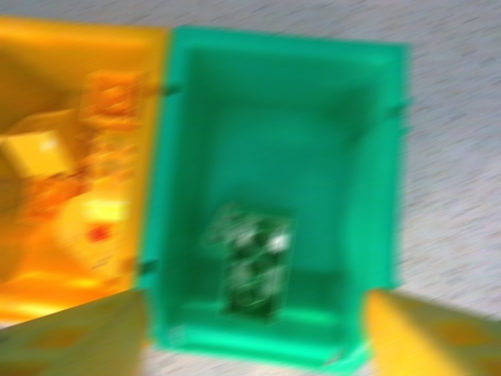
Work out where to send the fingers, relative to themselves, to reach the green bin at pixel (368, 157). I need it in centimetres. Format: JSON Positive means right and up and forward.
{"right_cm": 6.1, "up_cm": 1.6, "forward_cm": 8.8}
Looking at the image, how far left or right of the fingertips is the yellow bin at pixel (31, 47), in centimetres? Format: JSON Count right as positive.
{"right_cm": -12.7}
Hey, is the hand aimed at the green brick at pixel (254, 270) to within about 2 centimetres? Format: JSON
{"answer": false}
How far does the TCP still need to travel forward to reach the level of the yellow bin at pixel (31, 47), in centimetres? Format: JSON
{"answer_cm": 12.3}
